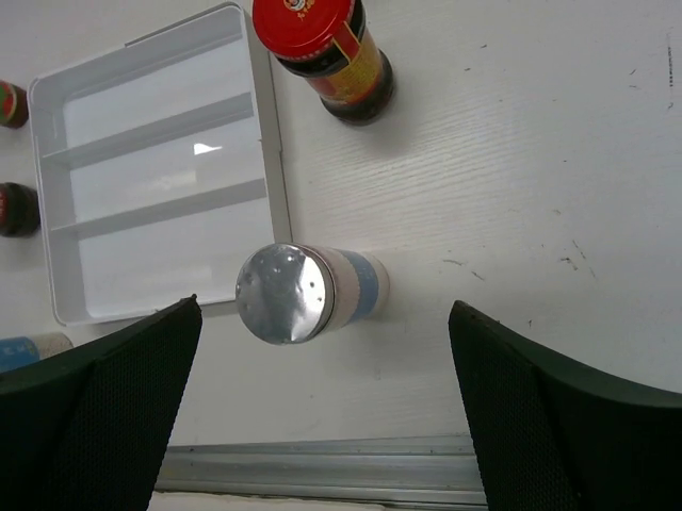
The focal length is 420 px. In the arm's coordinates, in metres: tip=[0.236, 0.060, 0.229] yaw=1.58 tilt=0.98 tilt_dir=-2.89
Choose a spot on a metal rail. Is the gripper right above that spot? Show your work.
Metal rail: at (320, 463)
Going straight down, the gripper lands at: (419, 294)
Gap right in the picture ~ -0.091 m
Gap up in the picture ~ -0.156 m
Picture right, in the arm's axes = (cos(yaw), sin(yaw)) = (cos(1.58), sin(1.58)) = (-0.009, 1.000)
Picture up, in the arm's axes = (-sin(yaw), cos(yaw)) = (-1.000, -0.009)
Move = gap right * picture right + gap up * picture up = -0.091 * (-0.009, 1.000) + (-0.156) * (-1.000, -0.009) = (0.157, -0.090) m
Goal = tip + move = (0.236, 0.060) + (0.157, -0.090) = (0.393, -0.030) m
Distance to move = sqrt(0.157**2 + (-0.090)**2) = 0.181 m
Lined up (within 0.02 m)? 0.181 >= 0.02, so no
